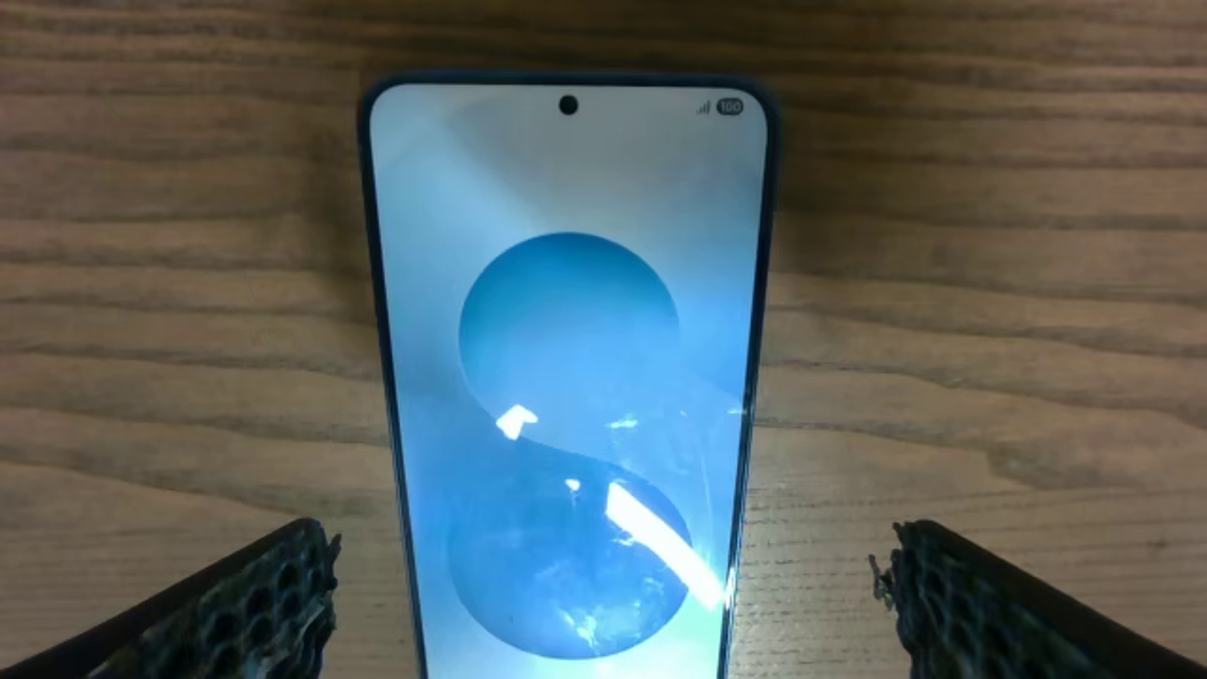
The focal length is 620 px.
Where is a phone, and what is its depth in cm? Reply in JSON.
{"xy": [572, 189], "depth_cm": 11.2}
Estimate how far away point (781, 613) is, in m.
0.15
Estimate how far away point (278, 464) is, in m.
0.14
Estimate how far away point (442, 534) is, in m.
0.14
